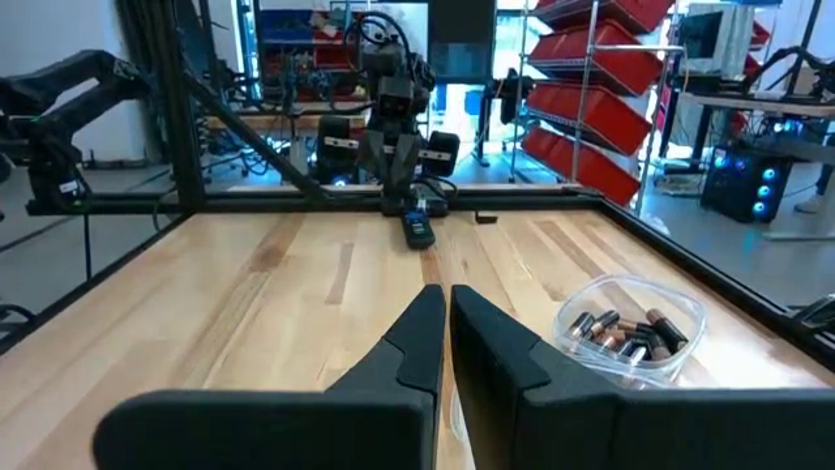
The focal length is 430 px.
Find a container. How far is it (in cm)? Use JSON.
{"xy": [628, 294], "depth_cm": 48.8}
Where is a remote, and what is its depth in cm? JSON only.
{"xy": [415, 219], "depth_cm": 67.3}
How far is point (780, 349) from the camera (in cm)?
39.2
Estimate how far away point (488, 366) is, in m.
0.071
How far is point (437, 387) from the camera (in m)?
0.062
